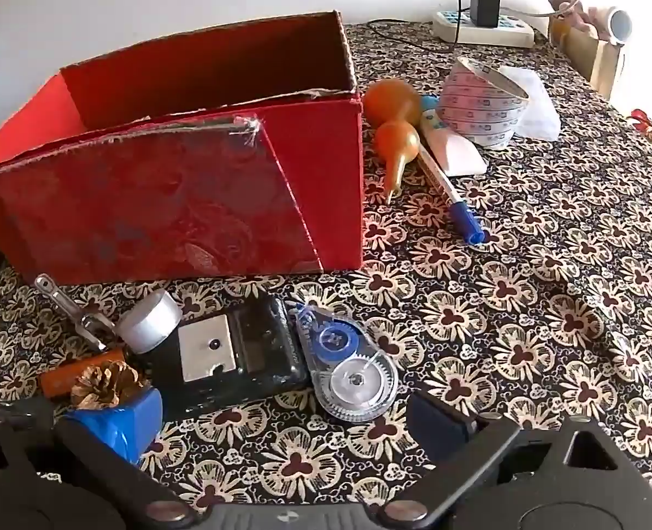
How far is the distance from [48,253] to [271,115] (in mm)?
207

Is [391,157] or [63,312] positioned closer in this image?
[63,312]

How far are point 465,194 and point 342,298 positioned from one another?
14.8 cm

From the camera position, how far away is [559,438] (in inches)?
2.82

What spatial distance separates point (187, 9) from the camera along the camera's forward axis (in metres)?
0.604

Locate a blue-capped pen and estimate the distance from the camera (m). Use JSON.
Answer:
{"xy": [449, 193], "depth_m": 0.310}

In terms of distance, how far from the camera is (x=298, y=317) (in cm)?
24.7

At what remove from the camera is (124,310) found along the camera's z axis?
274mm

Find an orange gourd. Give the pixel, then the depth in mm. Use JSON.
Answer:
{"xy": [394, 122], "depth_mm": 334}

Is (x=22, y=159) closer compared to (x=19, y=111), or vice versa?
(x=22, y=159)

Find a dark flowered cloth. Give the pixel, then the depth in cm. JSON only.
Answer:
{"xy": [564, 286], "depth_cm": 25.5}

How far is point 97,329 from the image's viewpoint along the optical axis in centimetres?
25.3

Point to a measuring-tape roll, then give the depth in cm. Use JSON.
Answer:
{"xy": [482, 100], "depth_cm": 31.9}

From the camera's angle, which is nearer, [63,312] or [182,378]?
[182,378]

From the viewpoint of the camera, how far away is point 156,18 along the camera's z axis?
23.87 inches

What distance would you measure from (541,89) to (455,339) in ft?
1.117

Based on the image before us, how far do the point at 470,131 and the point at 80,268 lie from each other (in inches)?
13.77

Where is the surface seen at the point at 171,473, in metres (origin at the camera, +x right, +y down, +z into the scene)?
(-0.085, 0.117, 0.195)

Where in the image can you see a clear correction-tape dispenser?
(351, 368)

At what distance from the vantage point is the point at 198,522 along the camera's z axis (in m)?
0.049

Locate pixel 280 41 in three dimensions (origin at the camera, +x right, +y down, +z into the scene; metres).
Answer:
(-0.035, -0.193, 0.312)

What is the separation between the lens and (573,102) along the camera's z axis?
0.438m
